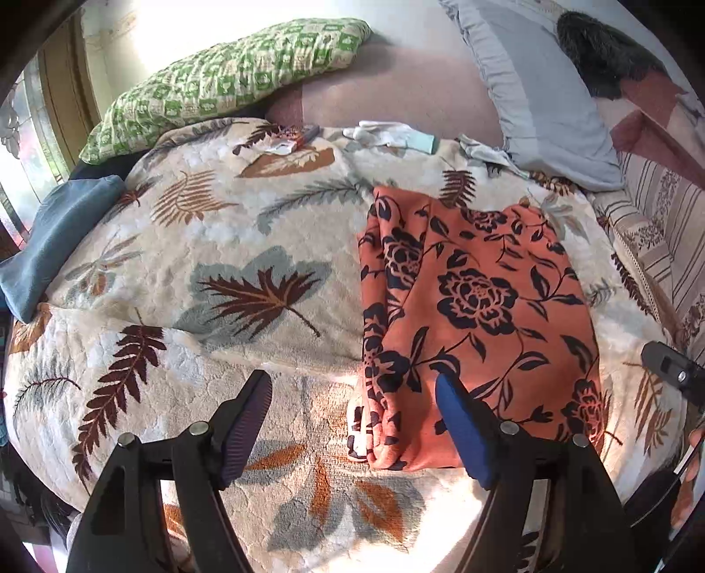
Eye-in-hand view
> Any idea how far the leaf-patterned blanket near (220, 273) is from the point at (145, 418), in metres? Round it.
0.17 m
